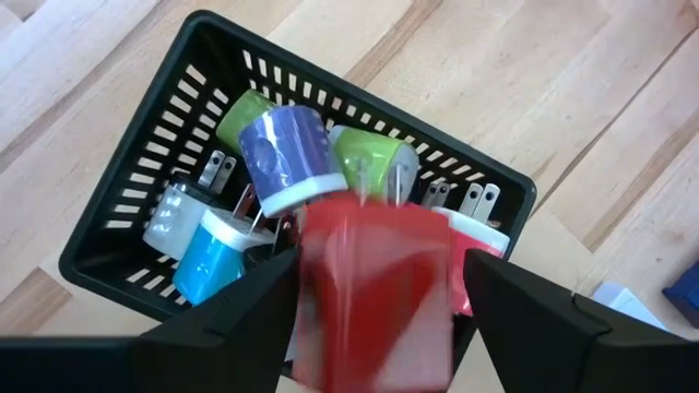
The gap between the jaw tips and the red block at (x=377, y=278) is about 1.7cm.
